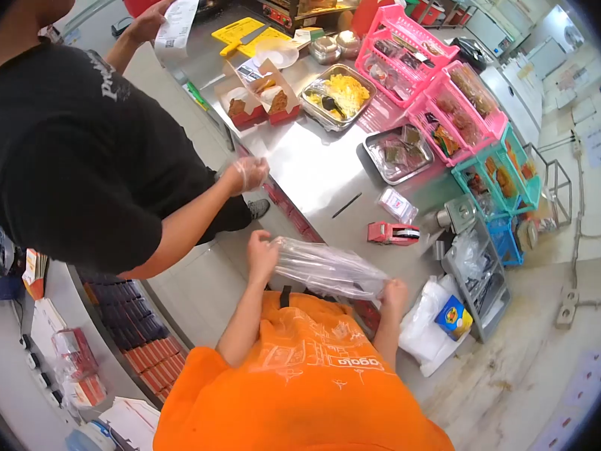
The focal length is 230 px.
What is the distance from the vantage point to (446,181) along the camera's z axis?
0.83 m

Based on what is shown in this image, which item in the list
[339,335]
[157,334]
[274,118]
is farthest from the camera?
[157,334]

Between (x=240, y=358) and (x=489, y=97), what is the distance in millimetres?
1120

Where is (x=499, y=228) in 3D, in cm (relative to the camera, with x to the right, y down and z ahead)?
(101.3, 2.1, 83.6)

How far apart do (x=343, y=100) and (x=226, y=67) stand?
1.575 ft

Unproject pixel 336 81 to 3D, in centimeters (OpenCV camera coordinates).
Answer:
(15.0, -57.4, 78.4)

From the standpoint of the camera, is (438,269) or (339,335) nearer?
(339,335)

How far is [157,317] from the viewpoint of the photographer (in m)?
1.15

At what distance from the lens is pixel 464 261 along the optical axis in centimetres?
67.3

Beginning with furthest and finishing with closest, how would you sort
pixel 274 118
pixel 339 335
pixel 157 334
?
pixel 157 334, pixel 274 118, pixel 339 335

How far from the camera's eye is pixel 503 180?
0.68 metres

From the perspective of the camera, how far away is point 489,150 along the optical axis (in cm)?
63.3

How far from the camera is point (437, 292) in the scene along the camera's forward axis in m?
0.68

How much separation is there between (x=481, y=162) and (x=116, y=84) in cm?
104.5

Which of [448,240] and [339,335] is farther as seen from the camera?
[448,240]

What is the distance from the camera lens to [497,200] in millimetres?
708

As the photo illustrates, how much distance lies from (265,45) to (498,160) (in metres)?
1.08

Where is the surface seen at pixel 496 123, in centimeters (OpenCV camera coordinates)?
(73.8, -37.4, 55.7)

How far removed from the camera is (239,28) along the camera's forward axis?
0.82 m

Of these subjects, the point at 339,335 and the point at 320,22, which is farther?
the point at 320,22

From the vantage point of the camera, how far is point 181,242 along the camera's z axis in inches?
14.30

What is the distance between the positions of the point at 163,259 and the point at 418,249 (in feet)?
2.61

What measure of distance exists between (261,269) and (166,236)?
0.21 meters
